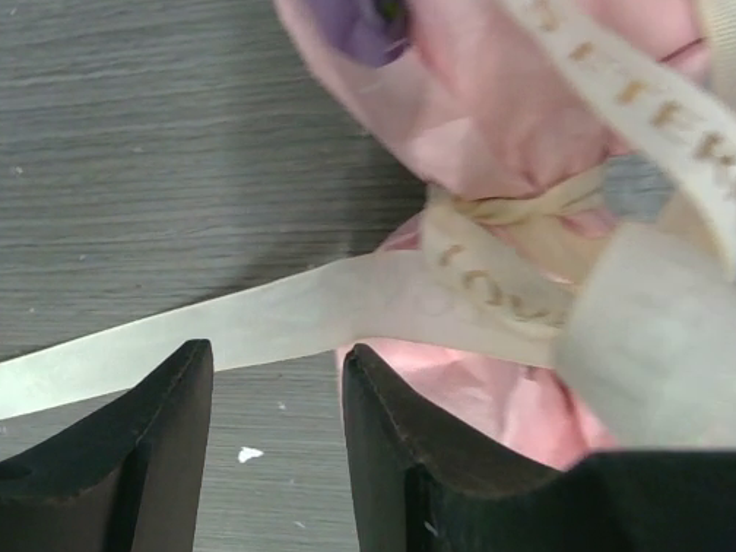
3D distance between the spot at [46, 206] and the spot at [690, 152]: 185 mm.
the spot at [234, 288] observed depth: 208 mm.
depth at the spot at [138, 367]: 224 mm.
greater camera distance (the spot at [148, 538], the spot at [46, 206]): The spot at [46, 206].
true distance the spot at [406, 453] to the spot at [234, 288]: 137 mm.
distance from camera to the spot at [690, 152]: 111 mm.
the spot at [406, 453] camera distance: 82 mm.
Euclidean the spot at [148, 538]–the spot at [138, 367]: 158 mm.
